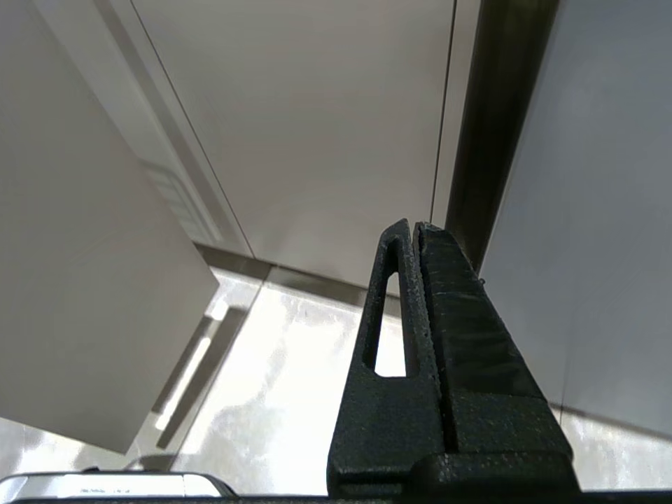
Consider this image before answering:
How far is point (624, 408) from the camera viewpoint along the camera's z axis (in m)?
0.635

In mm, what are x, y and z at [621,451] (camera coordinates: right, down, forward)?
(490, 343, 719)

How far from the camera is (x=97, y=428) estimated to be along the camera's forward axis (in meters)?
0.624

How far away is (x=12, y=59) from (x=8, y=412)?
1.138ft

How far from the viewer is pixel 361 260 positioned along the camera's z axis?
71.5 centimetres

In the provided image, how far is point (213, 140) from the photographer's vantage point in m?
0.597

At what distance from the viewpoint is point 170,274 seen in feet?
2.261

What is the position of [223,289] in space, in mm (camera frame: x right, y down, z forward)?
(-226, 77, 940)

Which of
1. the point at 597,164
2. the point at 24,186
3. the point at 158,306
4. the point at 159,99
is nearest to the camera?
the point at 597,164

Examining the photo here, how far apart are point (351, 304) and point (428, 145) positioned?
1.560 feet

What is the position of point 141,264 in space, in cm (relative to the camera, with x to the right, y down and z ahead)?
(-25.8, 1.8, 62.6)

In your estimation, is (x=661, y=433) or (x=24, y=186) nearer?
(x=24, y=186)

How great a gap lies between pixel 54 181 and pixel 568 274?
20.34 inches

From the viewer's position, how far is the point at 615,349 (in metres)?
0.498

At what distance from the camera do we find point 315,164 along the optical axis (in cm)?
56.3

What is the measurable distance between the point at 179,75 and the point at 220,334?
0.512 meters

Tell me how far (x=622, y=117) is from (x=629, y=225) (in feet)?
0.349

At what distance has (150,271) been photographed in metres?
0.648

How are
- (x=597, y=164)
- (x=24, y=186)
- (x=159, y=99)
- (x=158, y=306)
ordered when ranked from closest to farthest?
(x=597, y=164) → (x=24, y=186) → (x=159, y=99) → (x=158, y=306)

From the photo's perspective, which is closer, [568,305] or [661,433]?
[568,305]

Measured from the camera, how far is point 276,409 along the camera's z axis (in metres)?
0.799

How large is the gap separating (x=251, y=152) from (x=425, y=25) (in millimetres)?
294
